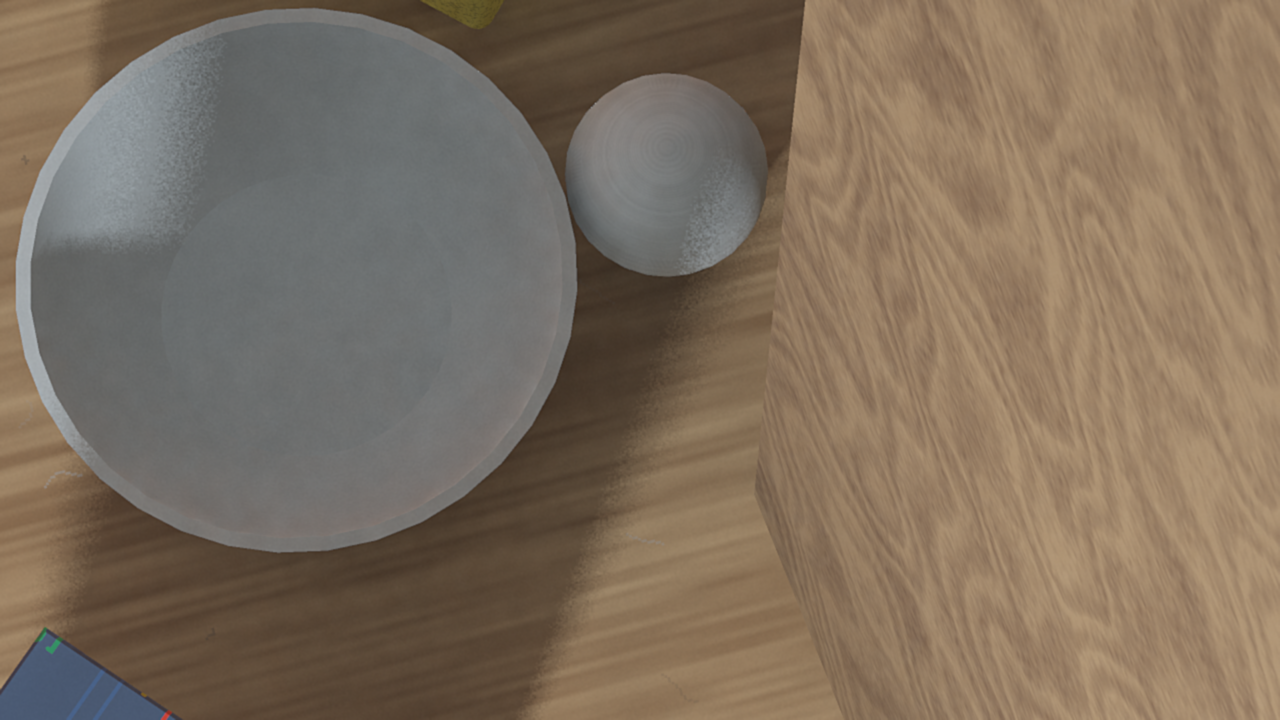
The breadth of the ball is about 42 mm.
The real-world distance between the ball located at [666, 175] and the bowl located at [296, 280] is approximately 88 mm.
